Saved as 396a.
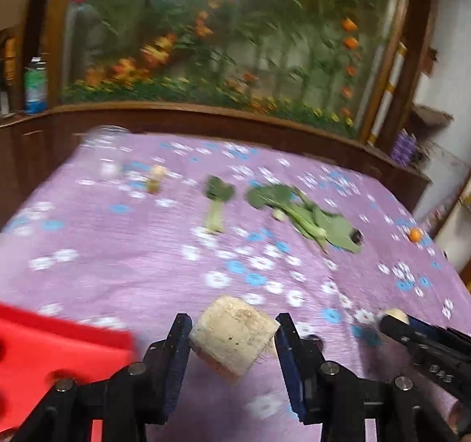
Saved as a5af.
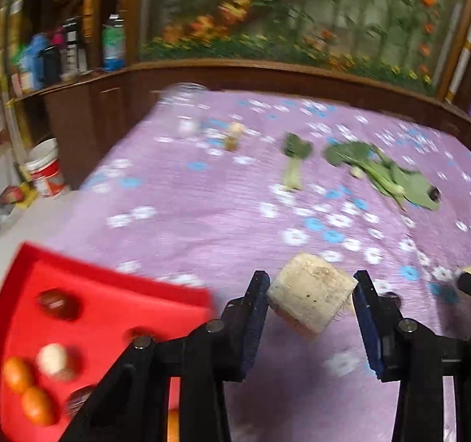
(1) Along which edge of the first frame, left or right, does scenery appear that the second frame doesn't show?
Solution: right
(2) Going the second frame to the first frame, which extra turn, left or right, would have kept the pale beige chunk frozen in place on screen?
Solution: left
